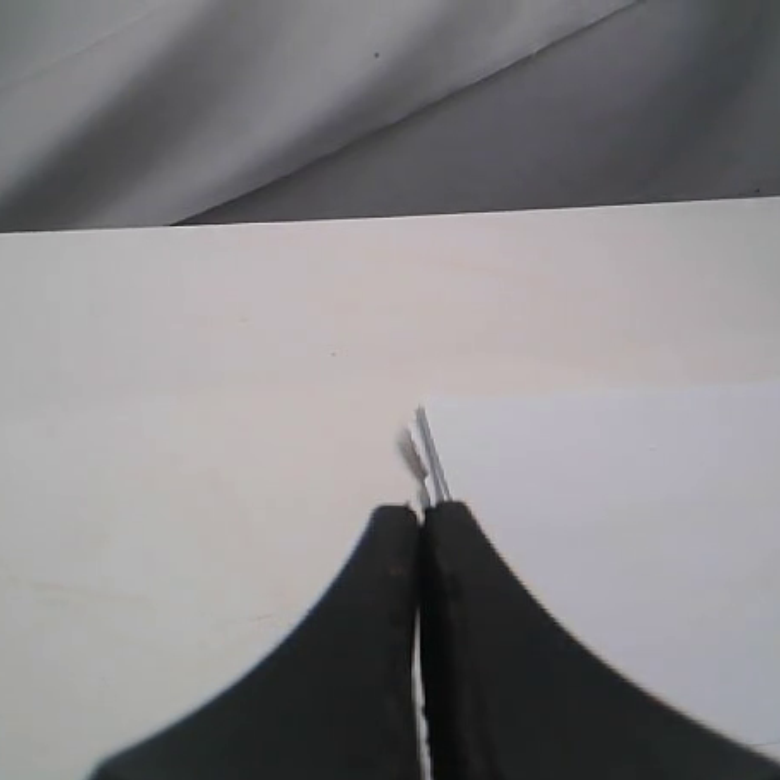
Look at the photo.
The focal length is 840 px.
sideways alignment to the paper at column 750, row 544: 14.9 centimetres to the right
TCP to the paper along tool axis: 22.9 centimetres
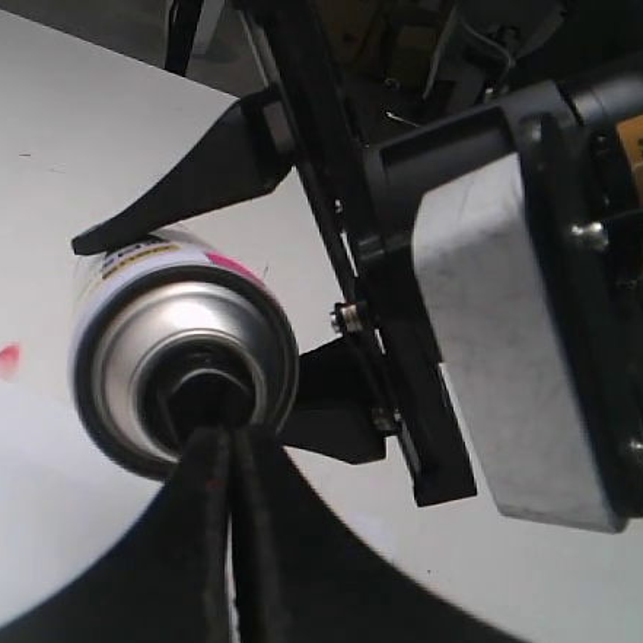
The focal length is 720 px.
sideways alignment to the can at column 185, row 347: 1.1 centimetres to the left
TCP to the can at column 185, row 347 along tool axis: 4.8 centimetres
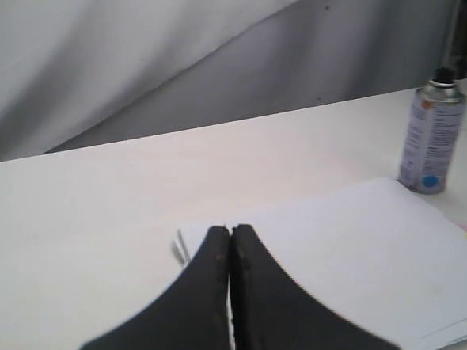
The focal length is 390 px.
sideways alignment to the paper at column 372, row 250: 15.7 centimetres to the right
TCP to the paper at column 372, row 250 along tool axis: 27.0 centimetres
